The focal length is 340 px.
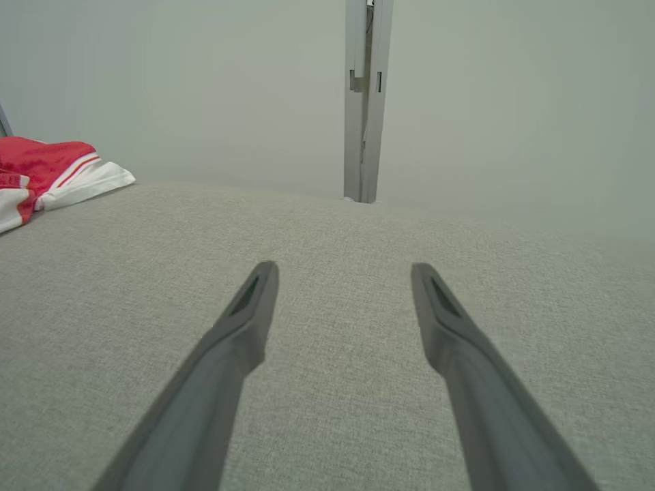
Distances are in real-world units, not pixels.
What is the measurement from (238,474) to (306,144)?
65.3 cm

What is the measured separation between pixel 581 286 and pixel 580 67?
0.456 metres

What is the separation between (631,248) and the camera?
0.361 meters

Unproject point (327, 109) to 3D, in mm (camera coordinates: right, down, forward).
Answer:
(0, -277, 685)

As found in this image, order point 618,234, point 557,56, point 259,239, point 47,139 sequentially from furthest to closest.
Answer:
point 47,139 → point 618,234 → point 557,56 → point 259,239

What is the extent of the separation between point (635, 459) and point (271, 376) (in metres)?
0.210

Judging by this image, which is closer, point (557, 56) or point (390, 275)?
point (390, 275)

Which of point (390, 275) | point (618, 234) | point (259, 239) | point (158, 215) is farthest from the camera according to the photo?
point (618, 234)

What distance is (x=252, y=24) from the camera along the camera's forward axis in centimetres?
63.8

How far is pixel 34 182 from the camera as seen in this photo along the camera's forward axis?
45.6cm

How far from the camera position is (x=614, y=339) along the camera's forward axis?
0.244m

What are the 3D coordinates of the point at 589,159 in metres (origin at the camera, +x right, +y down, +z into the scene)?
(0.482, -0.158, 0.605)

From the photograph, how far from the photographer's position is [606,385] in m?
0.212

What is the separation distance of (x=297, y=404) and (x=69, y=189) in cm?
42.5

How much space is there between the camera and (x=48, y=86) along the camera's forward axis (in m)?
0.826

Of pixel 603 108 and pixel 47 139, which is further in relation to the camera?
pixel 47 139

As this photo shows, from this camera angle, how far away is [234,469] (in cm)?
17.6

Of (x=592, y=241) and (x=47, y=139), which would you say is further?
(x=47, y=139)

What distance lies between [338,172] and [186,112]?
0.371m

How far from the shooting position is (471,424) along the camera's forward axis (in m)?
0.065

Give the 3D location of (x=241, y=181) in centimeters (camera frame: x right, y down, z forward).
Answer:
(-20.8, -15.6, 82.1)

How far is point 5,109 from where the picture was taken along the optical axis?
89.8 centimetres

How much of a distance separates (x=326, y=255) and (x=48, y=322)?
9.16 inches
